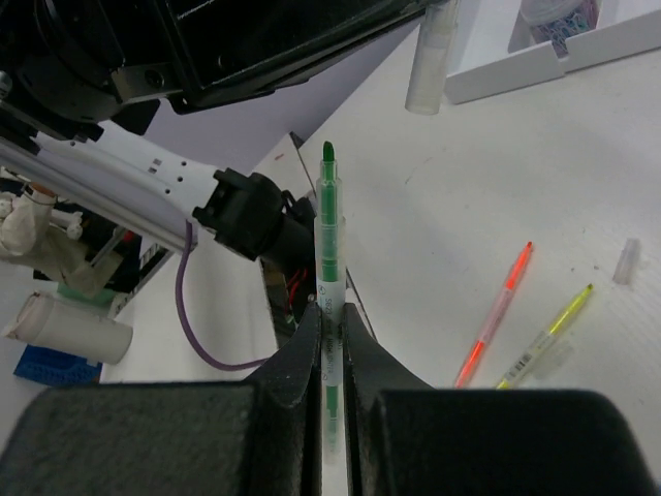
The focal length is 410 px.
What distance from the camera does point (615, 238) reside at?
11.59 inches

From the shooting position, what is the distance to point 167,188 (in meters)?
0.423

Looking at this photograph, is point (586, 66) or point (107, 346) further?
point (107, 346)

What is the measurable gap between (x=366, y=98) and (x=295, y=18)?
55.0 cm

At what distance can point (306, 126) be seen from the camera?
731mm

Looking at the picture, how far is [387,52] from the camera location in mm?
677

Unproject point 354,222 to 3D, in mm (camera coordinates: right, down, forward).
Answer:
(20, -39, 505)

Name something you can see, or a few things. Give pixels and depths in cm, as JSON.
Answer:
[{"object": "green pen", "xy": [328, 238], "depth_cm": 12.7}, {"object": "pale tube", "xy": [433, 57], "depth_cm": 10.0}]

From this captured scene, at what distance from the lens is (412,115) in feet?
1.725

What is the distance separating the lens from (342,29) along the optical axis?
0.102m

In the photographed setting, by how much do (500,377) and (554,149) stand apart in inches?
8.22

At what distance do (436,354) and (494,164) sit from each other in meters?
0.195

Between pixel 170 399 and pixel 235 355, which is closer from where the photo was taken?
pixel 170 399

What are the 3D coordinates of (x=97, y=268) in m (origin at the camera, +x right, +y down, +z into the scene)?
(-0.844, 0.049, 1.409)

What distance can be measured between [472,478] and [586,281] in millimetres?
316

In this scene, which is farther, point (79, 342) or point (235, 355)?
point (79, 342)

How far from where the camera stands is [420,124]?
506mm

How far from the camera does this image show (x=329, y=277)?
13.2 centimetres
